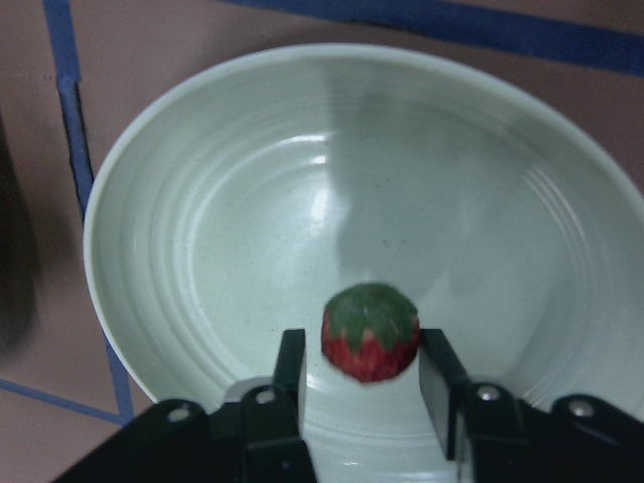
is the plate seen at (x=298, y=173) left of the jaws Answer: Yep
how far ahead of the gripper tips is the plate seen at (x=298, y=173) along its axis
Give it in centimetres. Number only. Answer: 0.6
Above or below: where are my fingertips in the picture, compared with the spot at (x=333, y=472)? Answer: Above
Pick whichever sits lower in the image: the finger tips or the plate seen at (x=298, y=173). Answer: The finger tips
